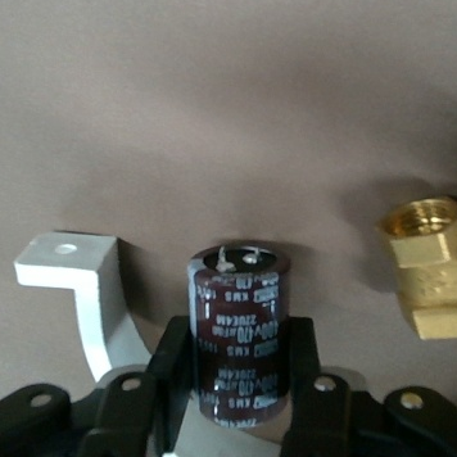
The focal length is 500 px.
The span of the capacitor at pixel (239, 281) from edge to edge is 27 mm.
